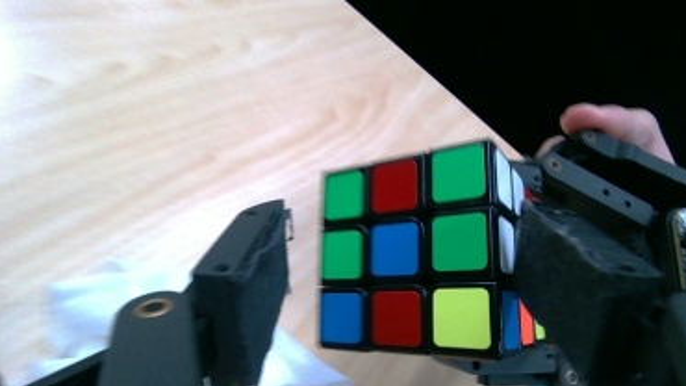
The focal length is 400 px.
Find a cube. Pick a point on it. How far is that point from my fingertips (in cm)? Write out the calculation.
Where the fingertips would meet: pixel (396, 230), depth ≈ 11.2 cm
Cube: pixel (399, 245), depth ≈ 11.7 cm
Forward = object depth − fingertip depth = 11.7 − 11.2 = 0.5 cm
Right of the fingertips ≈ 0.1 cm
Down from the fingertips ≈ 0.5 cm
Distance = √(forward² + right² + down²) = √(0.5² + 0.1² + 0.5²) = 0.7 cm
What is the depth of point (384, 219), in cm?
12.2
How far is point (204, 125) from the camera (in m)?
0.278
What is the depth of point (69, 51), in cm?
26.1
